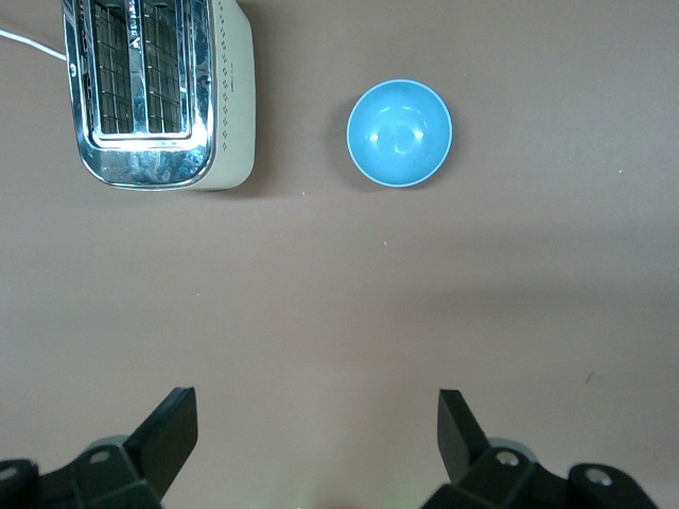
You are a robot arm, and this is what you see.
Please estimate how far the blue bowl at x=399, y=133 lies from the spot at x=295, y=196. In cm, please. 17.3 cm.
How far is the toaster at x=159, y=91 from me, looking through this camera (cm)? 43.9 cm.
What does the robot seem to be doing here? Hovering with its gripper open
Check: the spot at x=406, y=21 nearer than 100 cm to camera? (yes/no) Yes.
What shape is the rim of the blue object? Its rim is round.
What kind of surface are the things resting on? A plain, smooth greyish-beige surface
